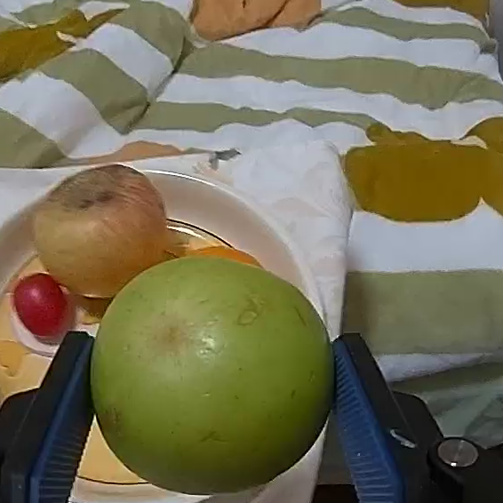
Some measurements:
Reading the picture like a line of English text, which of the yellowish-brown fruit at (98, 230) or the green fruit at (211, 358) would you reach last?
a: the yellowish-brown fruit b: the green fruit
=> b
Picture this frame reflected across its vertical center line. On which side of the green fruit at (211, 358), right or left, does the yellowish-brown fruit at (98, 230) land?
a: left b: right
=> b
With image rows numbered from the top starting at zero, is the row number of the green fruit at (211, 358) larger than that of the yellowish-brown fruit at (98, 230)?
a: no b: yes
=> b
